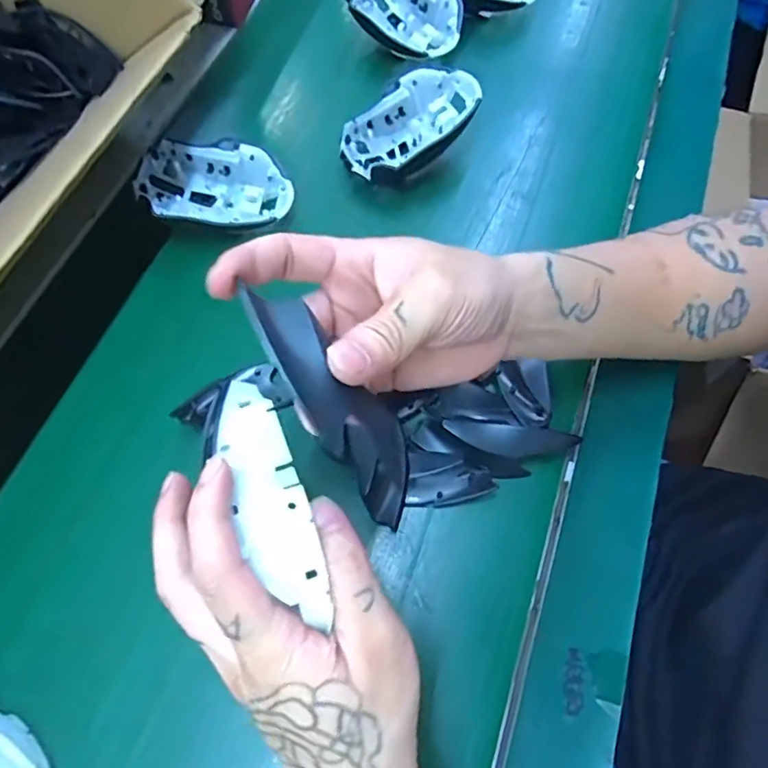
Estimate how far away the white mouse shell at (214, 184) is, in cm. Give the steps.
Edges: (137, 172), (295, 194)
Physical size ~ 12.3 cm
Apparent size = sqrt((295 - 137)**2 + (194 - 172)**2) = 160 px
Focal length ~ 540 px
Depth = focal length * physical size / apparent size = 540 * 12.3 / 160 = 41.5 cm
